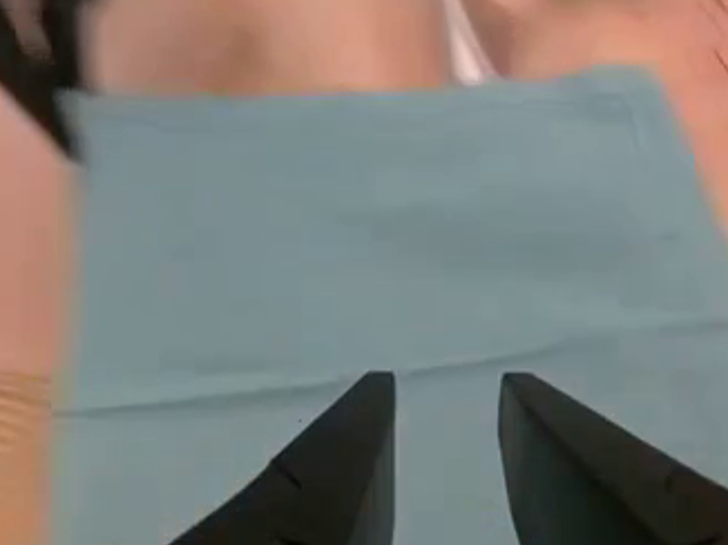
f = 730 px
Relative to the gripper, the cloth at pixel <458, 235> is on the right.
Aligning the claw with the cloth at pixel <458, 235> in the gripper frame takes 1.7 centimetres to the right and 2.0 centimetres down.
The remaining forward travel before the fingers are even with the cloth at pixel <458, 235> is 14.8 centimetres.
